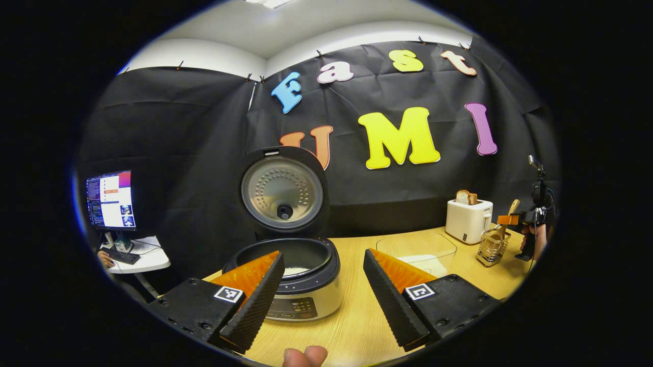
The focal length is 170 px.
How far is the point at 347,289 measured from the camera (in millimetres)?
316

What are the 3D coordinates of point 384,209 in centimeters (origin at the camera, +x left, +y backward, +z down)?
(-26.1, -67.3, 12.1)

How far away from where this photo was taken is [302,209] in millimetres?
382

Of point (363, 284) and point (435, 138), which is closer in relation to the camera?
point (363, 284)

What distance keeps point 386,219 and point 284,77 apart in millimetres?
1208

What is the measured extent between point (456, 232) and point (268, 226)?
25.62 inches

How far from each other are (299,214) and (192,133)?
90.9cm

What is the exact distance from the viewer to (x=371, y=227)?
0.71 m

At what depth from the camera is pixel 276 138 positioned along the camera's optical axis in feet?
2.95

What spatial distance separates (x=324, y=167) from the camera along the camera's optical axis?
783 mm

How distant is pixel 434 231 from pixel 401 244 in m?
0.20

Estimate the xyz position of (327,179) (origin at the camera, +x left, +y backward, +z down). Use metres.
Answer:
(-0.010, -0.776, -0.035)

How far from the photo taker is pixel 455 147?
0.51m

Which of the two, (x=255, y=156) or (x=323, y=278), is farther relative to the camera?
(x=255, y=156)

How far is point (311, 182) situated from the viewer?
357 millimetres

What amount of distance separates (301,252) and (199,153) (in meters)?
0.89

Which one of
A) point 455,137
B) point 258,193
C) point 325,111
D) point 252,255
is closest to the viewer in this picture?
point 252,255

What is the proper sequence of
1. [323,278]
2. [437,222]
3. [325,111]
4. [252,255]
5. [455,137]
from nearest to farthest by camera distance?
[323,278] < [252,255] < [455,137] < [437,222] < [325,111]

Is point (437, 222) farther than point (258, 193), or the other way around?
point (437, 222)

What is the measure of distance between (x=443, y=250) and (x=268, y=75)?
5.324ft

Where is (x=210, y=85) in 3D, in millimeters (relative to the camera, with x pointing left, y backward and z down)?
(801, -691, -789)

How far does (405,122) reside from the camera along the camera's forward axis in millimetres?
601

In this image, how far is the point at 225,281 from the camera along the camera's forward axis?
76 millimetres
